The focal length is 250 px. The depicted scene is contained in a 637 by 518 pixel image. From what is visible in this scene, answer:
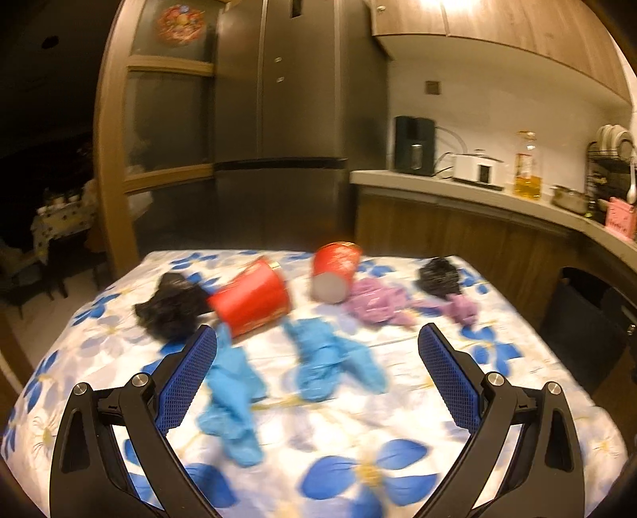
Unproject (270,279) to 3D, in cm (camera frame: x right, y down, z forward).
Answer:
(-5.2, 2.1, 27.2)

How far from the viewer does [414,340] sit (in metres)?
0.262

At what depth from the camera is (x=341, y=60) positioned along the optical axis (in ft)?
2.208

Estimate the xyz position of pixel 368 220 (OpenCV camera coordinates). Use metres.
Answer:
(0.209, -0.165, 0.978)

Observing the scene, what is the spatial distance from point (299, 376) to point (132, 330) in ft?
0.730

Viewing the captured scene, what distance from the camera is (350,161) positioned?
0.907m

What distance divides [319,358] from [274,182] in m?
0.886

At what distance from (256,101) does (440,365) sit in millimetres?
1118

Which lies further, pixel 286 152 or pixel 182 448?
pixel 286 152

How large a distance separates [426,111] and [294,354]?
1449mm

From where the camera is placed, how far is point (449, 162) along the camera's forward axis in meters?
1.097

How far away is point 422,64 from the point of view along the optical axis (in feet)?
3.300

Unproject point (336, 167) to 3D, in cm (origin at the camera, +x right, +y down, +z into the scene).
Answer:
(7.0, -33.4, 83.4)

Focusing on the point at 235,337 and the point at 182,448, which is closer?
the point at 182,448

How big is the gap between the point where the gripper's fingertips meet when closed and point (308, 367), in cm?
10.2

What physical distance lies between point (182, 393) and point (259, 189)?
104.7cm

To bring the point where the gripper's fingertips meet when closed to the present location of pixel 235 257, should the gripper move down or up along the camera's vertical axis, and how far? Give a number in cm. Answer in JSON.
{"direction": "up", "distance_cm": 4.1}

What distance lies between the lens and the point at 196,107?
3.410ft

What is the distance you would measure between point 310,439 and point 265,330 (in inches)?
5.88

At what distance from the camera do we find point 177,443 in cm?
12.9

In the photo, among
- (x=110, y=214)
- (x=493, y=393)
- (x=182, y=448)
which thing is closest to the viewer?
(x=493, y=393)

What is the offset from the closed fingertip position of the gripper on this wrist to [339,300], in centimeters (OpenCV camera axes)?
(3.2, 1.9, 20.2)

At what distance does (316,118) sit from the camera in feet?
2.585

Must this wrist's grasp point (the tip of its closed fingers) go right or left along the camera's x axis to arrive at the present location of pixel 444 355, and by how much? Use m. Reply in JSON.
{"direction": "right", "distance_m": 0.051}

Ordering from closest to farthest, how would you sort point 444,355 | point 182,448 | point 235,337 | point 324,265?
point 444,355 < point 182,448 < point 235,337 < point 324,265

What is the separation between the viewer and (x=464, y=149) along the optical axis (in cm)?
108.5

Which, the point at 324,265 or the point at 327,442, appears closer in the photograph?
the point at 327,442
